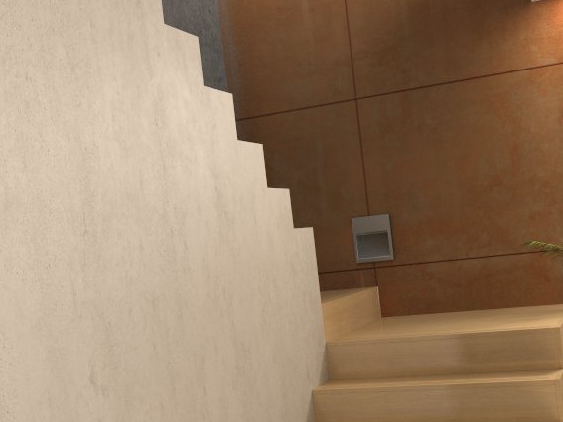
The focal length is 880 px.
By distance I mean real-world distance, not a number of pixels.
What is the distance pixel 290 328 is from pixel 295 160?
67.1 inches

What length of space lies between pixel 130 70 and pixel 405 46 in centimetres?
256

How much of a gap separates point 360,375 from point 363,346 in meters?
0.14

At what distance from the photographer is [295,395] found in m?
3.69

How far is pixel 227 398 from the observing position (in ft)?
10.2

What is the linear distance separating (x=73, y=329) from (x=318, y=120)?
3088 mm

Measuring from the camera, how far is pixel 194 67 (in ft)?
10.4

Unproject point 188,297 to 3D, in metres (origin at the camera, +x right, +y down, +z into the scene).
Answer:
(-0.31, 0.29, 2.92)

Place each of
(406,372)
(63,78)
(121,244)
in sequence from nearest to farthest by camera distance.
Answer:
(63,78)
(121,244)
(406,372)

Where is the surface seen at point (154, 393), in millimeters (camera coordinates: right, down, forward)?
(-386, 555, 2640)

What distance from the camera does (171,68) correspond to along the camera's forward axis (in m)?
3.01

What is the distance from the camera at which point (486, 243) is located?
4827mm

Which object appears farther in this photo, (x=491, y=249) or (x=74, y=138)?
(x=491, y=249)

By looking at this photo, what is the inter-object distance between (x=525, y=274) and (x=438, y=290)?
48cm

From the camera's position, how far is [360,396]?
3.79m

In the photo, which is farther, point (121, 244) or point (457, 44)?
point (457, 44)

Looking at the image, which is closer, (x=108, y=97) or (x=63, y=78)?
(x=63, y=78)

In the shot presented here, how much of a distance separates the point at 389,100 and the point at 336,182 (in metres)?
0.55

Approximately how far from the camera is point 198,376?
2912mm

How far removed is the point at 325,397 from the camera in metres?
3.85

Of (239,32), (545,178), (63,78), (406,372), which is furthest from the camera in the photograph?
(239,32)

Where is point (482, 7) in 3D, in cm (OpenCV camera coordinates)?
(108, -109, 483)

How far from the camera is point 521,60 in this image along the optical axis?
476 cm
